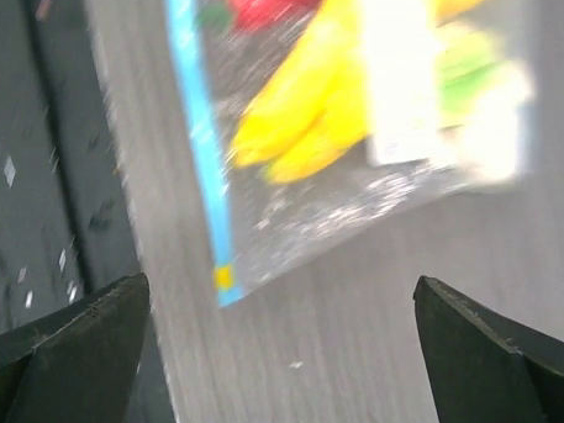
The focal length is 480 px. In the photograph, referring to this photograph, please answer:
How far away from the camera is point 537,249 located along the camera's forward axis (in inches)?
16.32

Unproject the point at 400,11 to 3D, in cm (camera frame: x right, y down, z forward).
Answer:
(6.4, -10.8, 26.3)

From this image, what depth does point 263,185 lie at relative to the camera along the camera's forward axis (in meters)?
0.329

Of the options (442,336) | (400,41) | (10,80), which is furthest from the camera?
(10,80)

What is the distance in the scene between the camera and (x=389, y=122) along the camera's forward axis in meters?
0.279

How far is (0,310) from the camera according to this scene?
1.080 feet

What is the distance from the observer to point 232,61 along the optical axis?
0.277 meters

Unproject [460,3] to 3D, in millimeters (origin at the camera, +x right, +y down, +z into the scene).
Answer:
(122, -142, 329)

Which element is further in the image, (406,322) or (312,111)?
(406,322)

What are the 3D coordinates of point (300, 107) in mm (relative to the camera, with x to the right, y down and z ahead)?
(11, -59, 279)

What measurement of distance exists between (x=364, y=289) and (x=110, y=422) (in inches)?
11.30

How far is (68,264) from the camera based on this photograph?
1.120ft

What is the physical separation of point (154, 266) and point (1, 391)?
285mm

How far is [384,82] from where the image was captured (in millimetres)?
271

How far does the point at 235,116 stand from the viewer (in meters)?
0.290

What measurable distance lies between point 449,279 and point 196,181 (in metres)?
0.220

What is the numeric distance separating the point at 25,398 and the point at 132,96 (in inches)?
11.97

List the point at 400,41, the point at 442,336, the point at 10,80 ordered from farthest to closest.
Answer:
the point at 10,80, the point at 400,41, the point at 442,336

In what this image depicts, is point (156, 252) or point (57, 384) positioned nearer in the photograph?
point (57, 384)

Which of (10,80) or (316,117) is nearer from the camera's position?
(316,117)

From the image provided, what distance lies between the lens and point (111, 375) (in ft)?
0.384

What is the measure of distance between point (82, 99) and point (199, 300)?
0.170 m

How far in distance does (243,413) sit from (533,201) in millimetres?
301
